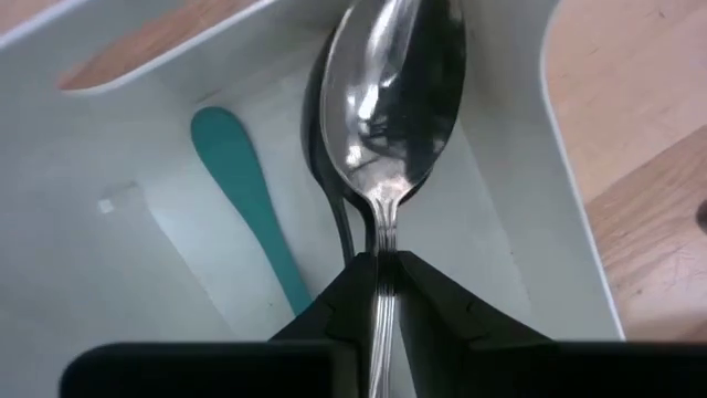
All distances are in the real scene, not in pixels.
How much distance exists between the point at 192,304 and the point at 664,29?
21.4 centimetres

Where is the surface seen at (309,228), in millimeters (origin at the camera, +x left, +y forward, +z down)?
(18, 144, 10)

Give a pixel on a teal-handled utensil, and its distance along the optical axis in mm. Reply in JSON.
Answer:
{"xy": [245, 199], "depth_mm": 138}

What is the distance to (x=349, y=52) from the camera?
0.304 ft

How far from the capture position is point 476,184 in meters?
0.15

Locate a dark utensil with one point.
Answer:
(322,181)

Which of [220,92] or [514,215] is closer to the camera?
[220,92]

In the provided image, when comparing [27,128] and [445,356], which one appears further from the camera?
[27,128]

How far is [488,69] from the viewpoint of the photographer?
0.13 metres

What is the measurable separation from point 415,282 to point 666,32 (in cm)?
14.6

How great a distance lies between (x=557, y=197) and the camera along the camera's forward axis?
0.495 feet

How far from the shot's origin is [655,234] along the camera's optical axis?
0.16 m

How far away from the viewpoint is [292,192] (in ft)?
0.46

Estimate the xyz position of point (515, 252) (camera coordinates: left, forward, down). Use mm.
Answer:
(-70, 156, 22)

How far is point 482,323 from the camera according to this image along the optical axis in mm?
63

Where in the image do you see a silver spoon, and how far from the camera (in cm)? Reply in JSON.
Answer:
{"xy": [393, 100], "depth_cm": 9.5}

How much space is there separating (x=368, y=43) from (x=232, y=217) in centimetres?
8.5

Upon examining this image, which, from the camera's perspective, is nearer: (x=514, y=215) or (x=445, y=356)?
(x=445, y=356)

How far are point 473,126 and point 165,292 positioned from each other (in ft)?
0.46

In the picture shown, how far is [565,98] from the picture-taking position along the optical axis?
141 millimetres
